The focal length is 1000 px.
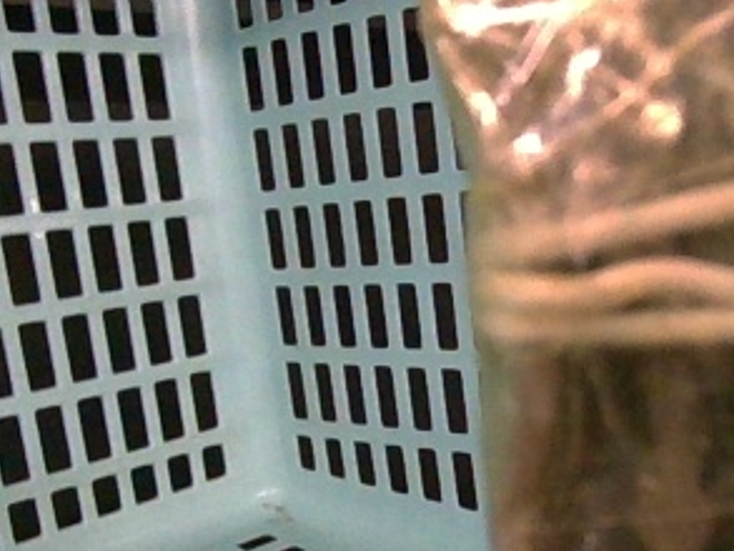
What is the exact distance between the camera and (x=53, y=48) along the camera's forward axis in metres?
0.317

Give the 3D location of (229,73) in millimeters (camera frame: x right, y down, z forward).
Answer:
(-43, -64, 343)

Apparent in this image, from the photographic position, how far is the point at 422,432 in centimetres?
31.0

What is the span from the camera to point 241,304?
1.160 feet

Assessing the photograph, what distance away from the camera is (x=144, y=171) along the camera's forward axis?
336mm

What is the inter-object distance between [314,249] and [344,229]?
0.040 metres

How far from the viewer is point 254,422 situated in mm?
358

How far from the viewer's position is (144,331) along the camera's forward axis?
0.341 meters

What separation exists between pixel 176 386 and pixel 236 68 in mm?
106

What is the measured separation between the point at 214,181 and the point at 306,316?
0.053m

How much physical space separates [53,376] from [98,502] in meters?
0.044

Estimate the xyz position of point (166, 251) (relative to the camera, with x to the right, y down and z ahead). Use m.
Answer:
(-0.064, -0.007, 0.342)

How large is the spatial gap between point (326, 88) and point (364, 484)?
0.415 feet

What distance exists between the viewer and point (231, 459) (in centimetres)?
35.8

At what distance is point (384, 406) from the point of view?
32.0 cm

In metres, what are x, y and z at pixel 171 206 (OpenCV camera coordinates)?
(-0.062, -0.021, 0.340)

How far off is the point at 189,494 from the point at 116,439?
0.033 metres

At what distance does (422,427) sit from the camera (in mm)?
309
